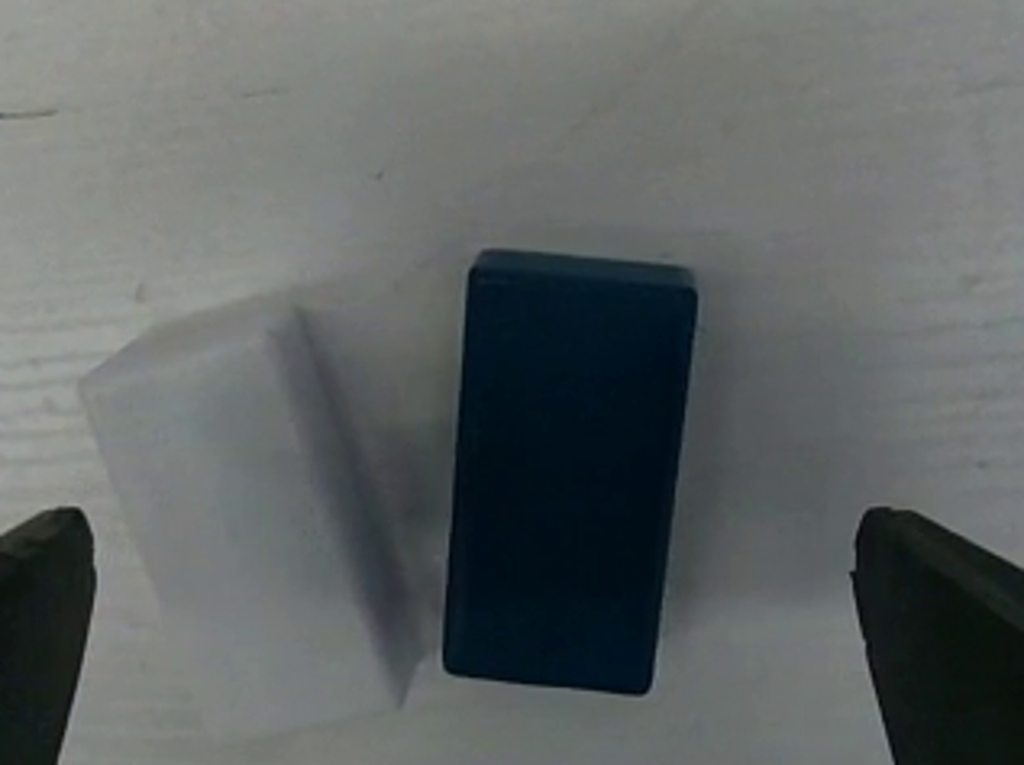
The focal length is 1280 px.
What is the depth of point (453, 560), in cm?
17.3
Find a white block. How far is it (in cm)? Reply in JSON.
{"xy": [269, 563], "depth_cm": 17.3}
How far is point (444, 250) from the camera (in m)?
0.175
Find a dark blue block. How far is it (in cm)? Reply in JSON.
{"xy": [579, 340], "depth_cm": 16.3}
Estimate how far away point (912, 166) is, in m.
0.165
